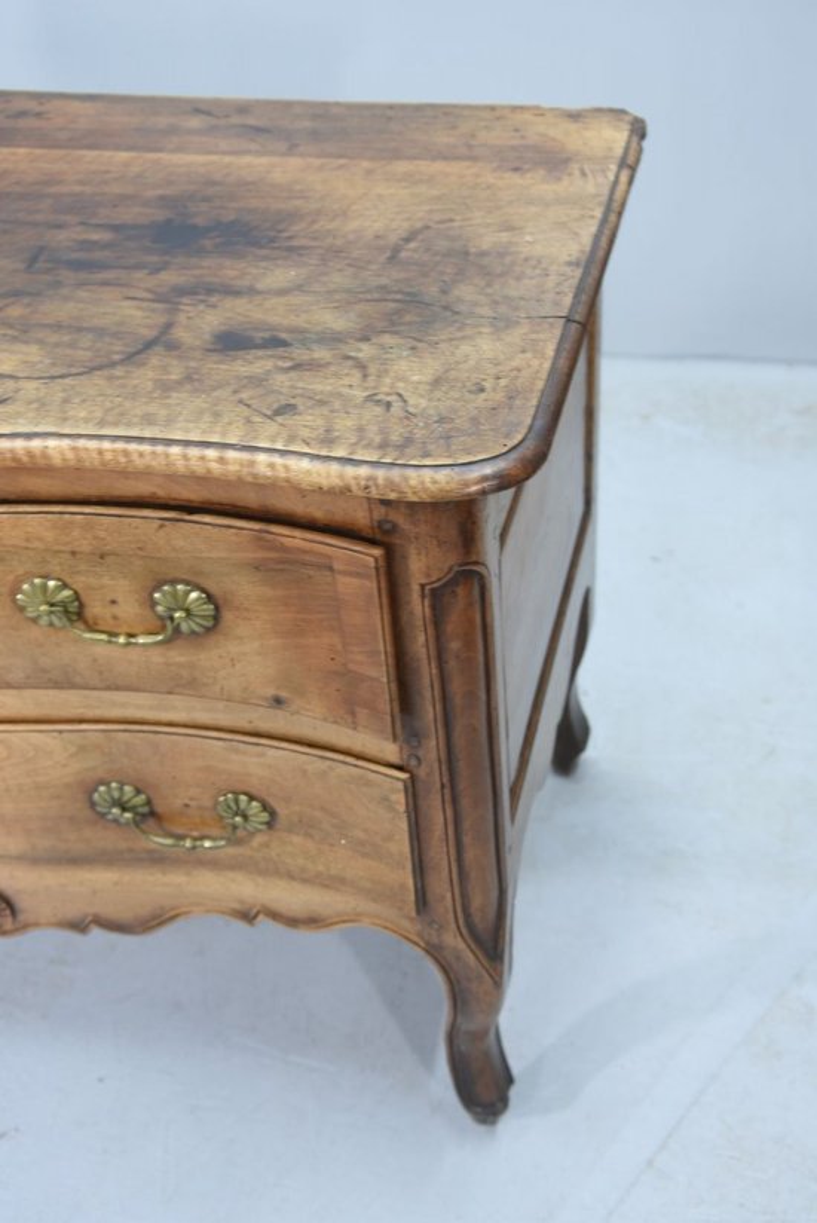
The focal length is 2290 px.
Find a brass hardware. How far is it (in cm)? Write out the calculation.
Position in the image: (164, 599)
Opposite edges: (15, 602), (217, 617)
Size in the image = √((217 - 15)² + (617 - 602)²) = 203 px
Actual size ≈ 14.5 cm
Distance from the camera = focal length × actual size / size in the image = 2290 × 14.5 / 203 = 163.6 cm
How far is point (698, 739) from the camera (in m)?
2.36
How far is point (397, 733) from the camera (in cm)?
166.4
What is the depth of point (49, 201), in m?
1.85
